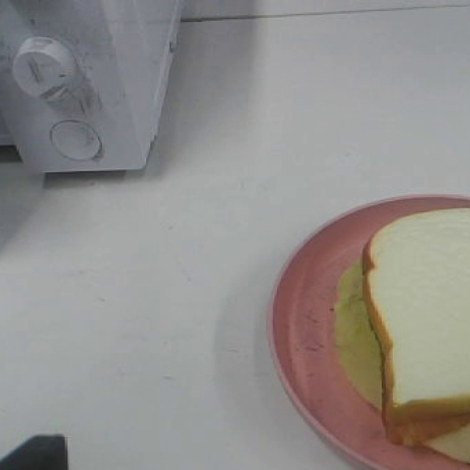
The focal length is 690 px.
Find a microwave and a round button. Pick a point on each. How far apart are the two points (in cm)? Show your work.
Microwave: pixel (59, 79), depth ≈ 44.4 cm
Round button: pixel (75, 138), depth ≈ 50.1 cm
Offset across the image ≈ 2.5 cm
Depth offset = 50.1 − 44.4 = 5.7 cm
Distance = √(offset across the image² + depth offset²) = √(2.5² + 5.7²) = 6.2 cm
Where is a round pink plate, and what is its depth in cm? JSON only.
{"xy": [323, 396], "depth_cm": 38.7}
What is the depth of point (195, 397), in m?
0.404
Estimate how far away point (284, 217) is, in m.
0.499
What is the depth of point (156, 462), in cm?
37.9
